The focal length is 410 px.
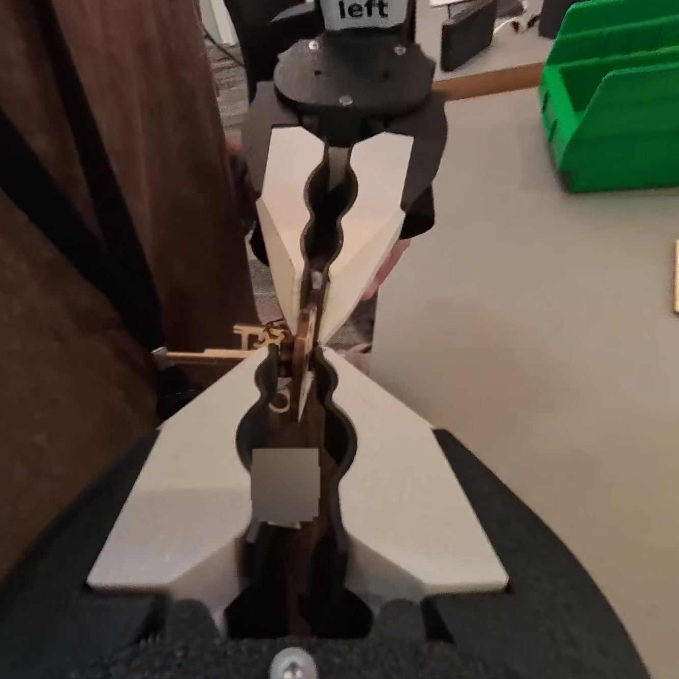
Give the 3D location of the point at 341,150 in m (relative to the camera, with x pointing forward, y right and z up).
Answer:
(0.222, -0.001, 0.092)

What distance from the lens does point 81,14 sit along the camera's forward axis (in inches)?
5.89

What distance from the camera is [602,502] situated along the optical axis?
0.23m

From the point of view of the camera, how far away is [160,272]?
0.695ft

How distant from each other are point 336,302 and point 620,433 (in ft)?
0.69

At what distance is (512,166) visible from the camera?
1.671ft

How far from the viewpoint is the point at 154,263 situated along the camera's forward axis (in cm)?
20.5

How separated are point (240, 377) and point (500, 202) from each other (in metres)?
0.42

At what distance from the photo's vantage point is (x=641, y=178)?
1.419 ft

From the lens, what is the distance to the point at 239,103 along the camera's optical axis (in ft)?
10.19

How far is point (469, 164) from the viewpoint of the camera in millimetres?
528

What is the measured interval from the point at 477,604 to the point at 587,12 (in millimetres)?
639

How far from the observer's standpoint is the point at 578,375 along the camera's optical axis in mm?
295

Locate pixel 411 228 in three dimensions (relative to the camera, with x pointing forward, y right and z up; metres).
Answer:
(0.213, 0.033, 0.051)

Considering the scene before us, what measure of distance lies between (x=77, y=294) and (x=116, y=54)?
3.65 inches

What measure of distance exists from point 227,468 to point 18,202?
0.539ft

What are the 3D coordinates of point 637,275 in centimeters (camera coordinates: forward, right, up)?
(35.8, 23.1, 4.5)
